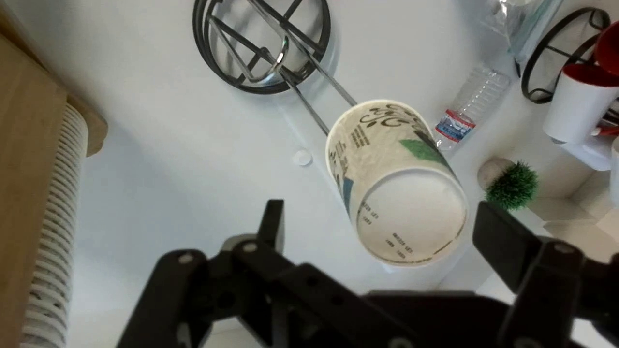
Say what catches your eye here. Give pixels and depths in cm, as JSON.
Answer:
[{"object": "bottle", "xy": [467, 110], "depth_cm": 63.1}]

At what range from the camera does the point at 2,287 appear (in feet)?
0.631

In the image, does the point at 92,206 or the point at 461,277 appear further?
the point at 461,277

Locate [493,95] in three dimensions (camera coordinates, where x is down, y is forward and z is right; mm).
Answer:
(-136, 603, 307)

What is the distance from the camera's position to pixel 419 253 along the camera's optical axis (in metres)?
0.198

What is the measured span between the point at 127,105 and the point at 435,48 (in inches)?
18.02

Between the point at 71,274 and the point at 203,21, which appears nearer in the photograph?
the point at 71,274

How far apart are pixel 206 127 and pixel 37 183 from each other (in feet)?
0.841

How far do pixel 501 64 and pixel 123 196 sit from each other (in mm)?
674

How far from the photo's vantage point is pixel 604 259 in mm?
910

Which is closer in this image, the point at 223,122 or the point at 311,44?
the point at 311,44

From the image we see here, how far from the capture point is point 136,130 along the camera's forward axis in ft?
1.536

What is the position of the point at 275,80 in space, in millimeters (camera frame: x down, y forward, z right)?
(-128, 480, -50)

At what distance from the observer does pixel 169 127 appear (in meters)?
0.482

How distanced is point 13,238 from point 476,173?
0.855 metres

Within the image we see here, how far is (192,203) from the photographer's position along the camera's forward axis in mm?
582

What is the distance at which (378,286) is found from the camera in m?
1.056

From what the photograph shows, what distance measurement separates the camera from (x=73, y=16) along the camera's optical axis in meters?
0.365
